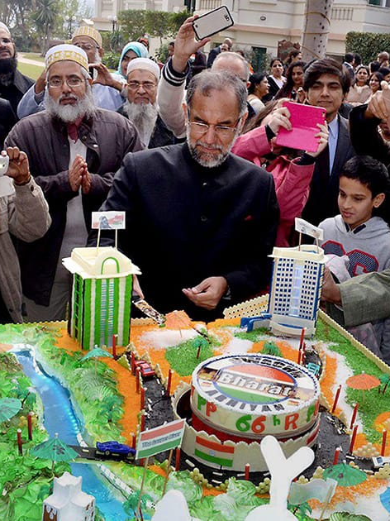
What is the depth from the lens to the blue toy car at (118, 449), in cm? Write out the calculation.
Opposite edges: (95, 446), (135, 450)
Physical span parallel to the image plane ~ 11.5 cm
Apparent span = sqrt((135 - 95)**2 + (450 - 446)**2) = 40 px
Focal length ~ 610 px
Distance = focal length * physical span / apparent span = 610 * 11.5 / 40 = 175.4 cm
